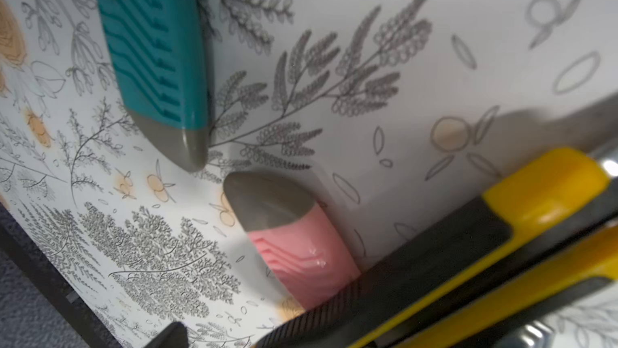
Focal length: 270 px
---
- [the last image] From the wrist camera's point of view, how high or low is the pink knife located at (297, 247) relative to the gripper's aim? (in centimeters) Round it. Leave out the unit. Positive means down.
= -3
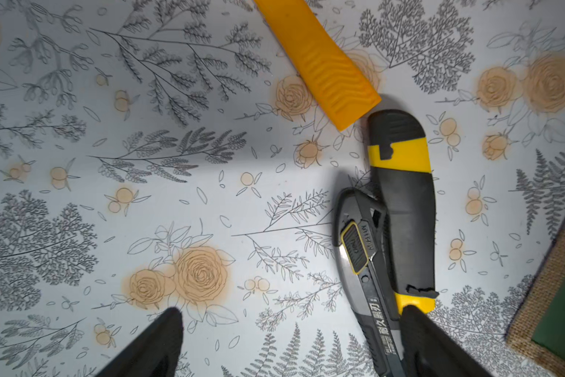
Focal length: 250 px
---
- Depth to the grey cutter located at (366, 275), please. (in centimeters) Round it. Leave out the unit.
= 17
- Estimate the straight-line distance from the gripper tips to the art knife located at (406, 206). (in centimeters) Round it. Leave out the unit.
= 11
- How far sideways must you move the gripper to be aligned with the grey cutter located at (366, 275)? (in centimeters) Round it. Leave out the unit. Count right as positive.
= 5
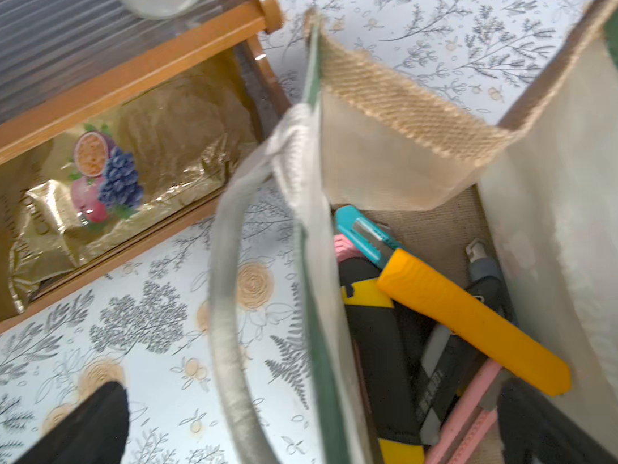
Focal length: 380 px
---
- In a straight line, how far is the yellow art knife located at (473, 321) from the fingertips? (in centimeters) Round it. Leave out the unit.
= 22
